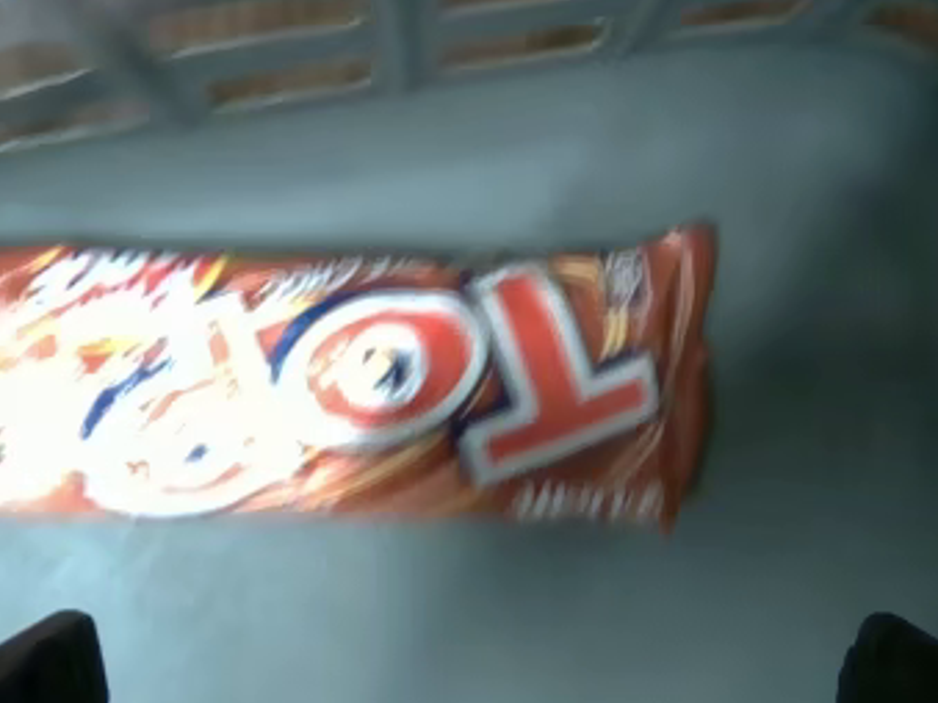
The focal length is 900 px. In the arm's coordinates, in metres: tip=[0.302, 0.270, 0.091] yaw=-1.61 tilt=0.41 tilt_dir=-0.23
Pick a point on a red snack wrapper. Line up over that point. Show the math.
Red snack wrapper: pixel (56, 377)
Going straight down, the gripper lands at: (431, 533)
Error right in the picture ≈ -0.060 m
Error up in the picture ≈ 0.026 m
Picture right, in the arm's axes = (cos(yaw), sin(yaw)) = (cos(-1.61), sin(-1.61)) = (-0.039, -0.999)
Picture up, in the arm's axes = (-sin(yaw), cos(yaw)) = (0.999, -0.039)
Move = error right × picture right + error up × picture up = -0.060 × (-0.039, -0.999) + 0.026 × (0.999, -0.039) = (0.028, 0.059) m
New position = tip + move = (0.302, 0.270) + (0.028, 0.059) = (0.330, 0.329) m
Length of the move = √(0.028² + 0.059²) = 0.065 m
Lined up before moving (within 0.02 m)? 0.065 ≥ 0.02, so no
